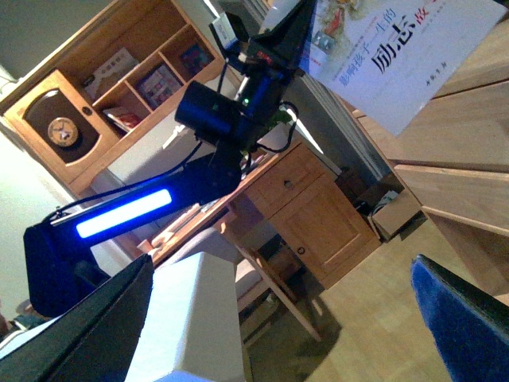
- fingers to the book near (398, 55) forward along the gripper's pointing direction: 25.7 centimetres
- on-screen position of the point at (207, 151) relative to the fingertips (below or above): above
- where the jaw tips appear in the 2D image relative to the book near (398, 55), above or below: below
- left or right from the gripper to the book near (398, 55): right
